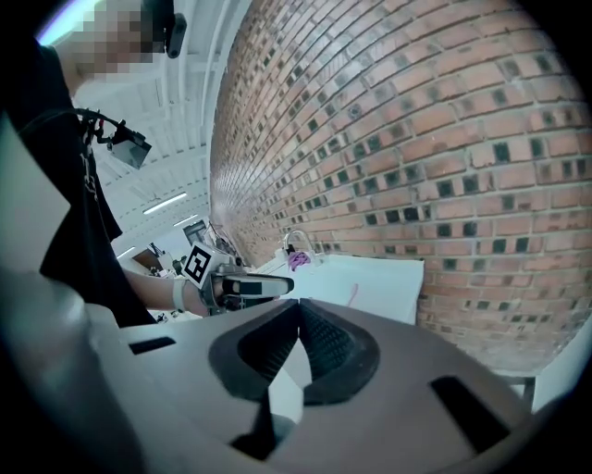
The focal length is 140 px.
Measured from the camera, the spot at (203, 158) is 2.667 m away.
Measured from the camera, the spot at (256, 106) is 0.649 m away.
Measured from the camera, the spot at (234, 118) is 0.892 m away.
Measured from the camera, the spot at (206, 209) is 5.135 m away.
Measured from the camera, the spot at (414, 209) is 0.356 m away.
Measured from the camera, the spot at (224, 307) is 0.201 m away.
